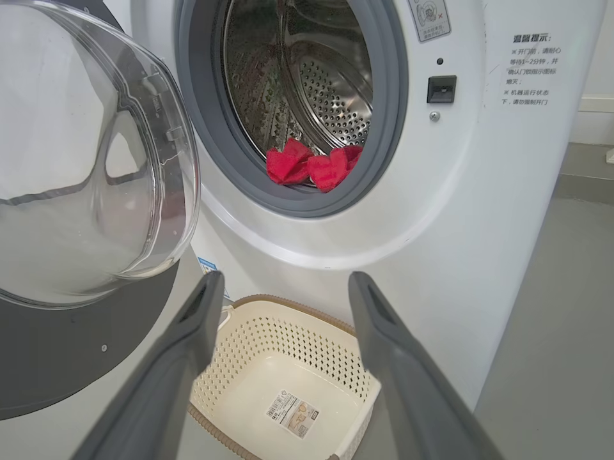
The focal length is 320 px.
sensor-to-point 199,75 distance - 47 centimetres.
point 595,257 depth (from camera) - 75 centimetres.
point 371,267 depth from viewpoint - 41 centimetres.
